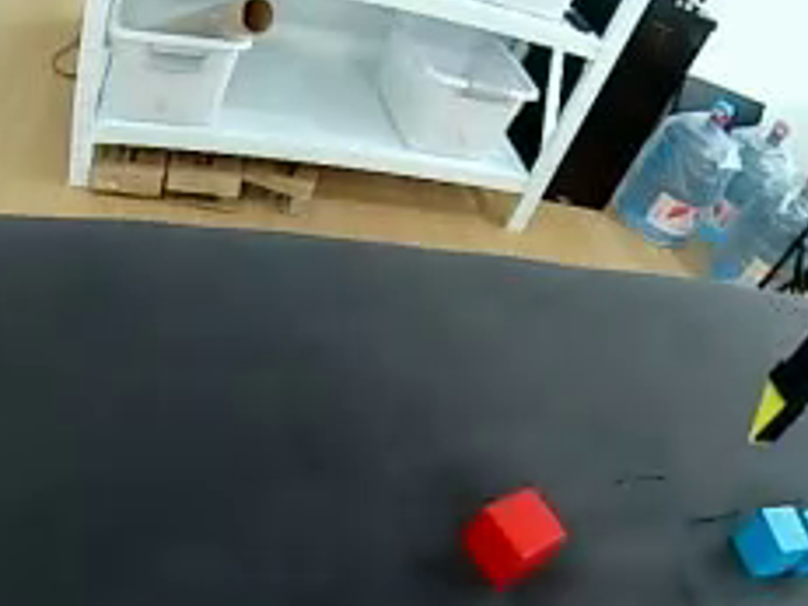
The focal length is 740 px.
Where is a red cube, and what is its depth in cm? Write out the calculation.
Location: (512, 534)
Edges: (477, 560), (550, 511)
Size in pixels = √((550 − 477)² + (560 − 511)²) = 88 px
Real size ≈ 4.0 cm
Depth = focal length × real size / size in pixels = 740 × 4.0 / 88 = 33.6 cm
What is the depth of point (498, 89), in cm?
163.2
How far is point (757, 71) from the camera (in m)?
2.339
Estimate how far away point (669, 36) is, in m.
1.763
